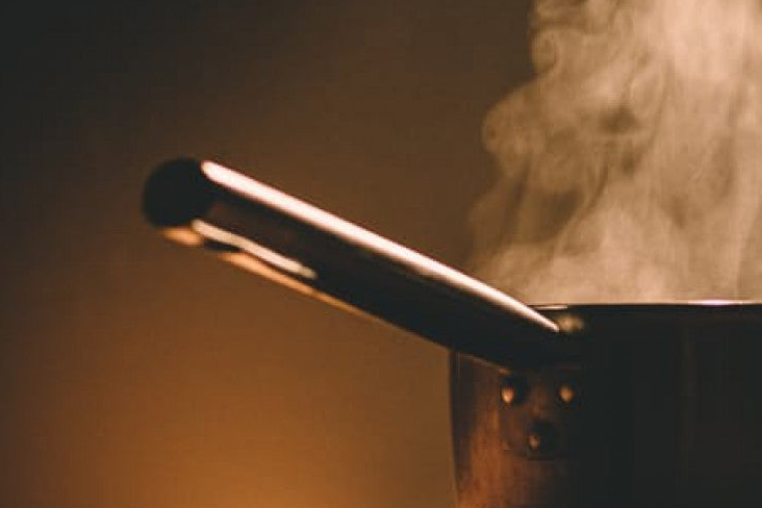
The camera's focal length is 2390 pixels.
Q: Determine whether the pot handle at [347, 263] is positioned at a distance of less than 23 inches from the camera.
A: No
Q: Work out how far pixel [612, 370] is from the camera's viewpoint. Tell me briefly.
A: Maybe 32.7 inches.
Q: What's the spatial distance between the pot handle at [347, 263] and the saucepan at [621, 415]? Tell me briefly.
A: About 5.3 inches, straight-line.
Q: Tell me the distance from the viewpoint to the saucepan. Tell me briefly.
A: 32.5 inches or so.
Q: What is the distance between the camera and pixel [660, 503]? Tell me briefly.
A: Close to 32.2 inches.
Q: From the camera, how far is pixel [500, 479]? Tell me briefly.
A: The depth is 33.2 inches.
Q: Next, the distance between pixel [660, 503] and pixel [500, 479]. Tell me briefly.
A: It comes to 2.4 inches.
